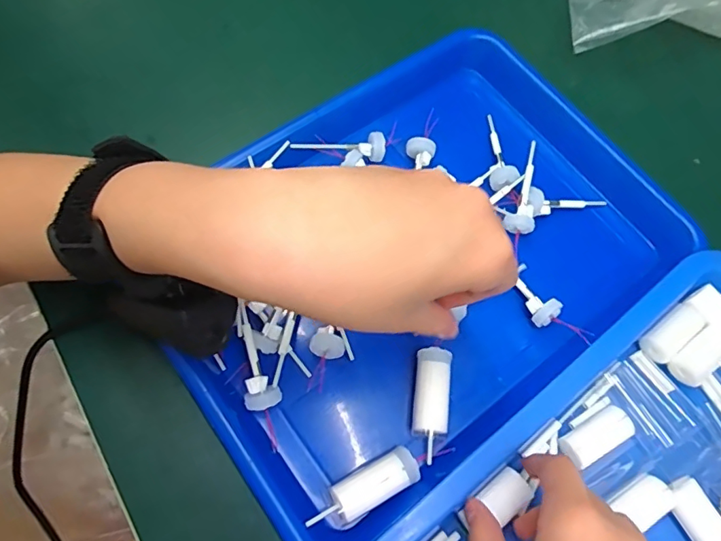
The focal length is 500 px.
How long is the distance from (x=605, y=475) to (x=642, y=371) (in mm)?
77

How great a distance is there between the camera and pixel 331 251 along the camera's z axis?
6.58 inches

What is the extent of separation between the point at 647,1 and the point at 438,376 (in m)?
0.339

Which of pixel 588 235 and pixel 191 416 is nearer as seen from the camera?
pixel 191 416

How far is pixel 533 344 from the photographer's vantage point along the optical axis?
1.070ft

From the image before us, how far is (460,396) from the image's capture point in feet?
1.016

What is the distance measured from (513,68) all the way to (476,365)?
0.232 metres

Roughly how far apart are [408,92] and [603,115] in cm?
17.5

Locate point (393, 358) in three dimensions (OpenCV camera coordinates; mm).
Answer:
(20, 54, 307)

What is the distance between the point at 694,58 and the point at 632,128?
0.223 ft

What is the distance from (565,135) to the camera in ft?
1.280

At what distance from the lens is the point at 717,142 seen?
425 mm

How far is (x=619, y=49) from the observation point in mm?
407

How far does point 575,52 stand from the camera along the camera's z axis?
399 mm

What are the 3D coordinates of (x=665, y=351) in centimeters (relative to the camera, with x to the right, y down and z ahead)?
(19.5, 5.2, 32.0)

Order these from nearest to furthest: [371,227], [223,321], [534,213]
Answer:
[371,227], [223,321], [534,213]

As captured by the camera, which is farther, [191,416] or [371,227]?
[191,416]

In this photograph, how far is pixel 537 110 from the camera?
392 mm

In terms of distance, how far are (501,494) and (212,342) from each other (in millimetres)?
177

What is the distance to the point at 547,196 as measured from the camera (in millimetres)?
354

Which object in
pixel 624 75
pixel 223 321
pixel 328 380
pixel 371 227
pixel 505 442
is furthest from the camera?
pixel 624 75

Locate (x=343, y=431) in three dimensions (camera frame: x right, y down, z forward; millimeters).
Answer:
(-10, 96, 296)

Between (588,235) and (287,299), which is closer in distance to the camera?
(287,299)
